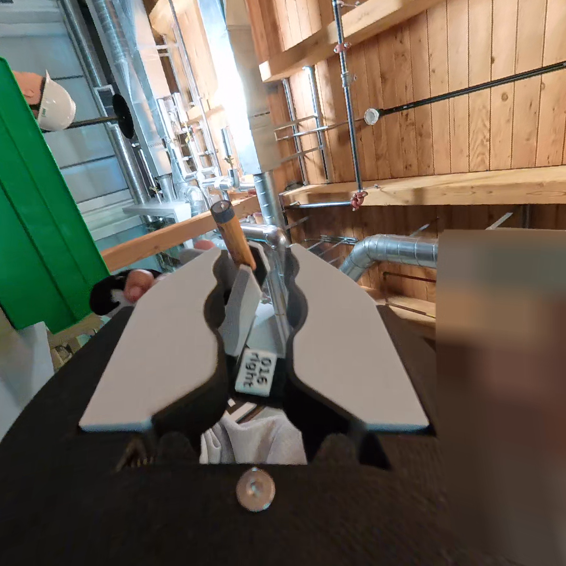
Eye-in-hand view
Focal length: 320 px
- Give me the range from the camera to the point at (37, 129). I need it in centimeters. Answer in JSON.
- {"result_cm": 28.9}
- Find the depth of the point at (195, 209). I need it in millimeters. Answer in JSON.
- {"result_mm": 4258}
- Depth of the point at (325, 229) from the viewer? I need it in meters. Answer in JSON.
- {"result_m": 3.832}
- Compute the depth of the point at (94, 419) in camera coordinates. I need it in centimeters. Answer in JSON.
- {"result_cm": 6.3}
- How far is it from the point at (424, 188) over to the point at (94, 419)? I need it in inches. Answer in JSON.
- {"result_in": 104.3}
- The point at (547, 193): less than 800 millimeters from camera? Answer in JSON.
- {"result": false}
